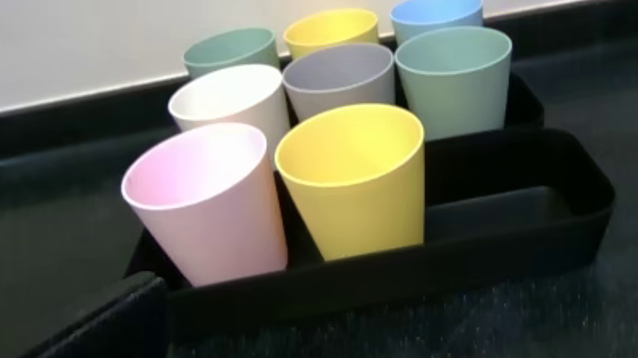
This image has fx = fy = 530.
**Question:** Is the yellow cup at pixel (349, 154)'s pixel column index in the image higher than the pink cup at pixel (231, 249)'s?
**Answer:** yes

**Question:** Which way, left or right in the image, would the pink cup at pixel (231, 249) be shoved if the yellow cup at pixel (349, 154) were pushed straight into it?
**Answer:** left

**Question:** Because of the black tray at pixel (519, 186), which side of the frame is the risky lane, left or right?
**Answer:** right

